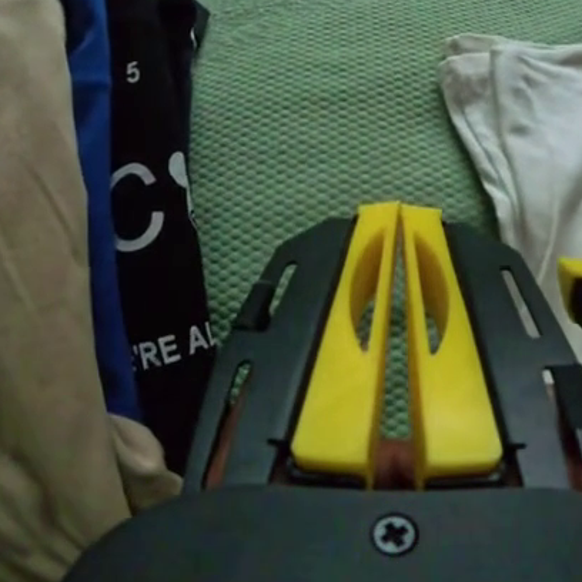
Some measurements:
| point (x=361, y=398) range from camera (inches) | 2.9 |
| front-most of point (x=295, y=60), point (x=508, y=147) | point (x=508, y=147) |
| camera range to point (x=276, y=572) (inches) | 2.0 |
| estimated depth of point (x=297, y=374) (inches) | 3.1 |
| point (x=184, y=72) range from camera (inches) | 9.3 |
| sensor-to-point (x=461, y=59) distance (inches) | 9.0 |
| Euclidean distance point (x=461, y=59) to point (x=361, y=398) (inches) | 10.1 |
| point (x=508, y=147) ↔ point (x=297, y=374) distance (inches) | 8.1 |
